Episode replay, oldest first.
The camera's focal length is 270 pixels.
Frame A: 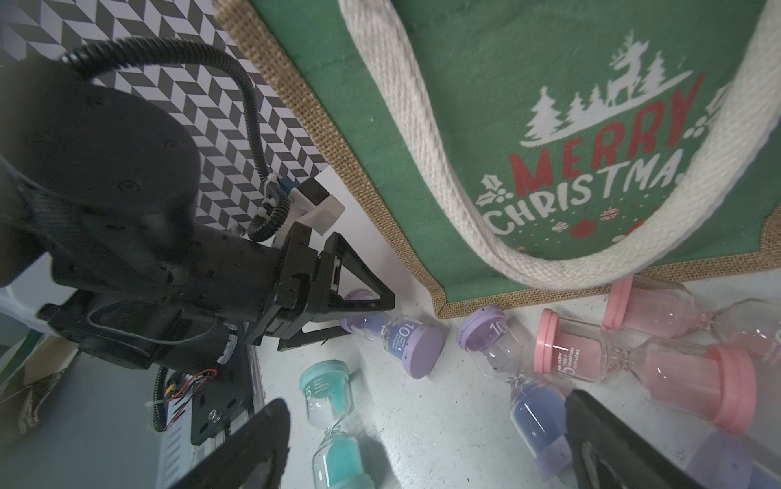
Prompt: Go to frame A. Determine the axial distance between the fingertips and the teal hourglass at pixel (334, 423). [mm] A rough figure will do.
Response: That'd be 85 mm.

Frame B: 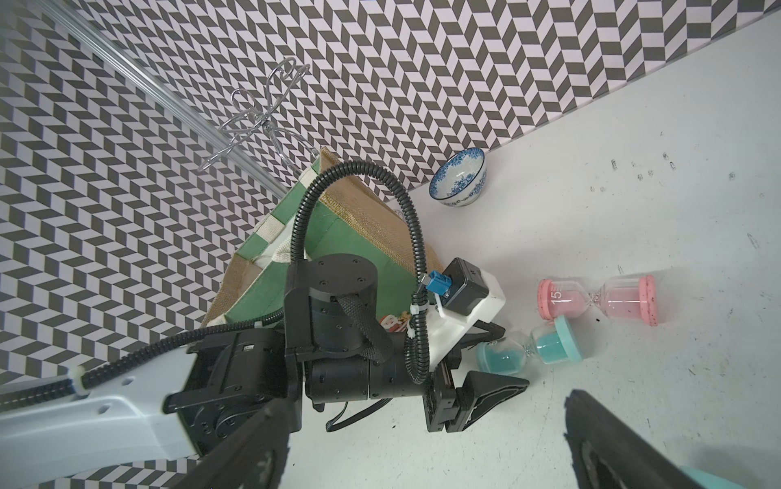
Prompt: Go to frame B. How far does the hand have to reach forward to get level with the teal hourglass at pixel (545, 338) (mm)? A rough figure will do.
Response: It's 148 mm.

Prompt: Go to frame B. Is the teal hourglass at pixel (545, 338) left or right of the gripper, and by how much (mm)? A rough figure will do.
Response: Probably 133 mm right.

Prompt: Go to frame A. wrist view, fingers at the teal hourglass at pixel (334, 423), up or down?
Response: Down, as the camera sees it.

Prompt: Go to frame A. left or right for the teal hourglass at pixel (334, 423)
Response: Left, no doubt.

